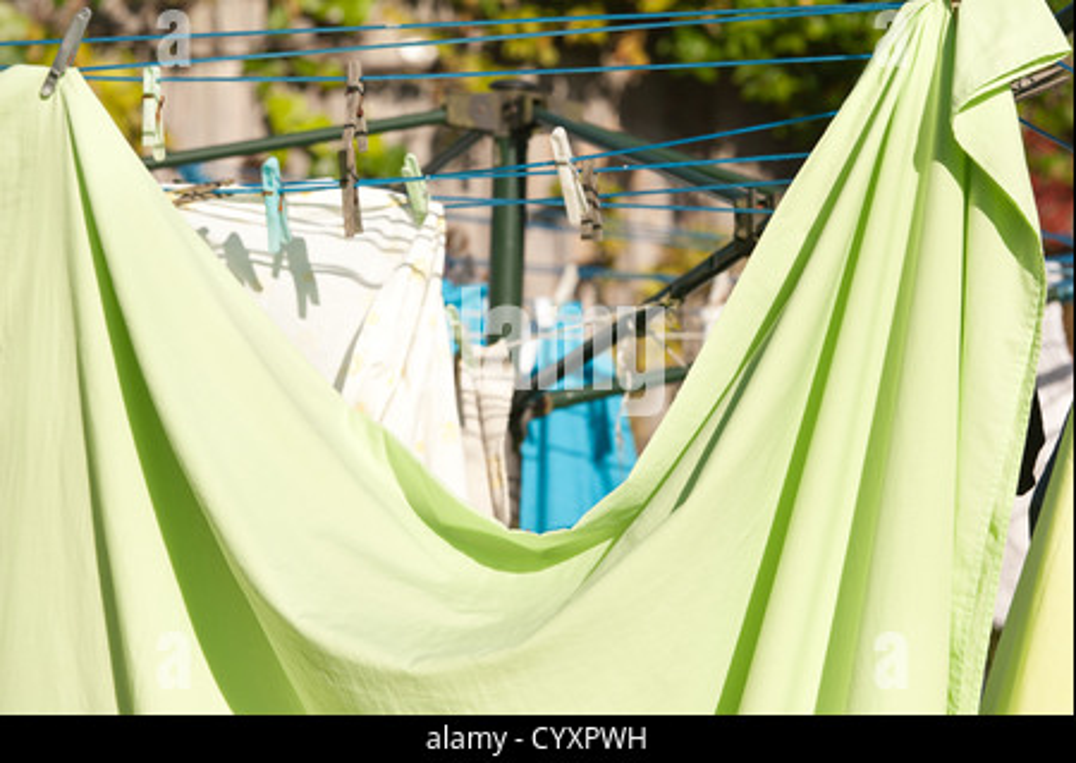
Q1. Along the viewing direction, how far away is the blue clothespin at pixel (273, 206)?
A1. 1.48 m

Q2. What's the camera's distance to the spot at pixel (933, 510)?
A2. 1.12 m

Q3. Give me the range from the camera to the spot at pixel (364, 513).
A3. 1.26 m

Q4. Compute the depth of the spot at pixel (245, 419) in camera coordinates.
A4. 1.25 m

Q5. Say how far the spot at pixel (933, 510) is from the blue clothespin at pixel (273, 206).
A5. 0.60 m

